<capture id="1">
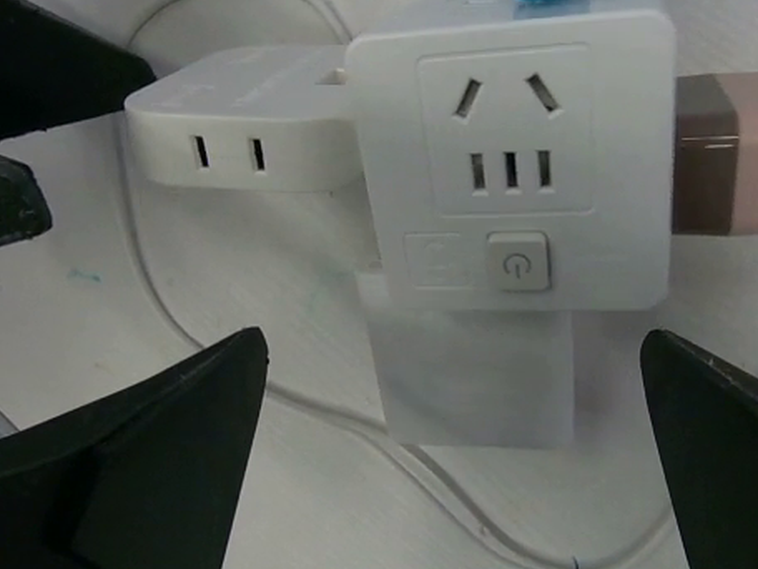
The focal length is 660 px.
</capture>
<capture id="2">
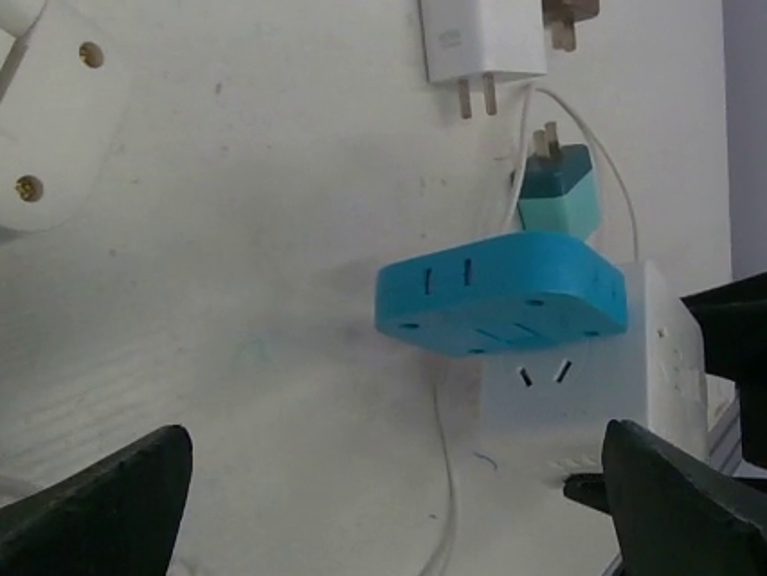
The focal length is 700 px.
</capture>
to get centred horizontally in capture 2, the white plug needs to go left.
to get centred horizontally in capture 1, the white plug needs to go right.
